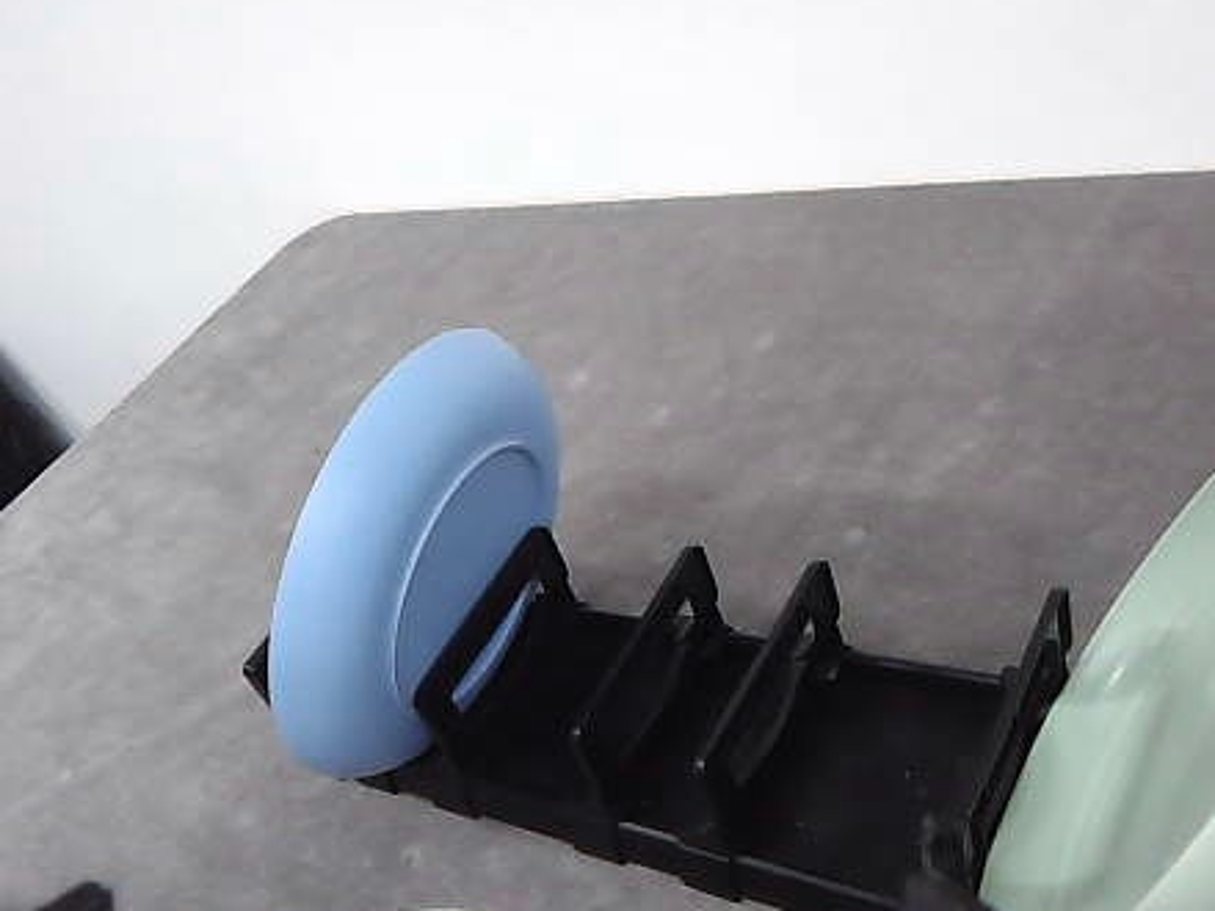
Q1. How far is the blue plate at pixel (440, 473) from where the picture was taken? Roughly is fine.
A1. Its depth is about 47 cm.

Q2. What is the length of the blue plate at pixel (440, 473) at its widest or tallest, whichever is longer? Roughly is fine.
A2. Roughly 18 cm.

